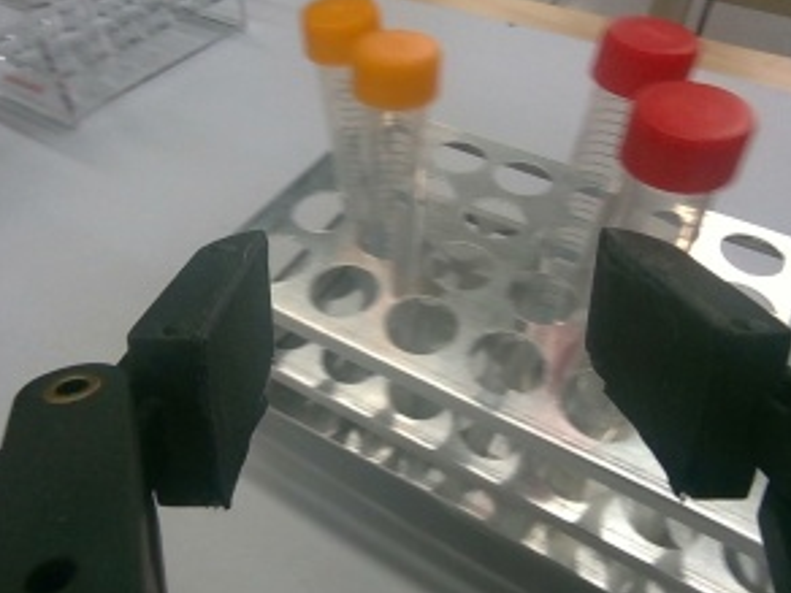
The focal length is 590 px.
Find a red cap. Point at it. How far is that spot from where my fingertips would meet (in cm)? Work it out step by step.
Where the fingertips would meet: at (435, 324), depth ≈ 11.2 cm
Red cap: at (692, 120), depth ≈ 10.0 cm
Forward = object depth - fingertip depth = 10.0 - 11.2 = -1.2 cm
Right of the fingertips ≈ 4.3 cm
Down from the fingertips ≈ -3.6 cm
Total distance = √(forward² + right² + down²) = √((-1.2)² + 4.3² + (-3.6)²) = 5.7 cm
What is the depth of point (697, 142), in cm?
9.7
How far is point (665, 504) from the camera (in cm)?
12.0
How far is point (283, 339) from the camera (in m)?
0.18
